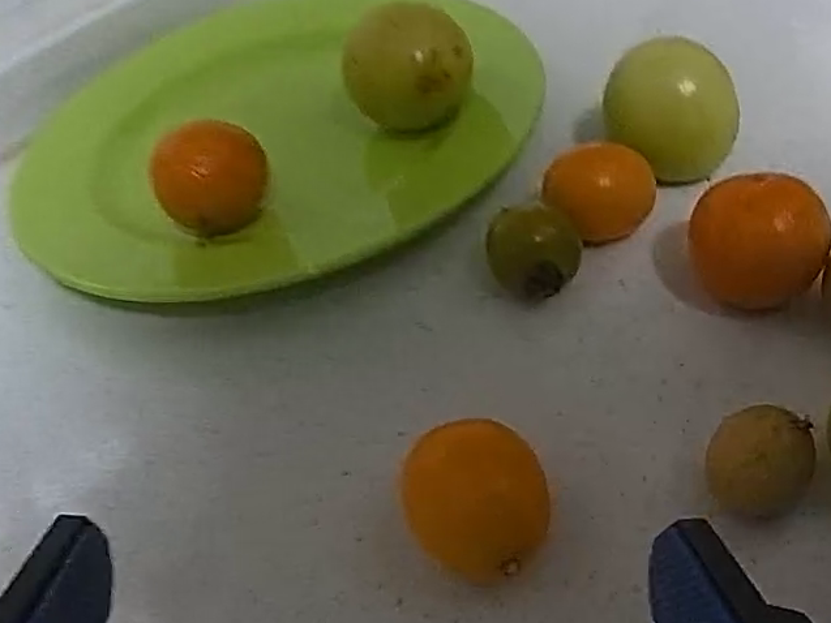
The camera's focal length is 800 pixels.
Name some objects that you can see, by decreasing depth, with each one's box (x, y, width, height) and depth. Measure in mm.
orange fruit: [149, 120, 120, 119], 259 mm
orange fruit: [541, 142, 115, 103], 235 mm
small green fruit: [485, 202, 97, 99], 224 mm
orange fruit: [399, 418, 152, 166], 164 mm

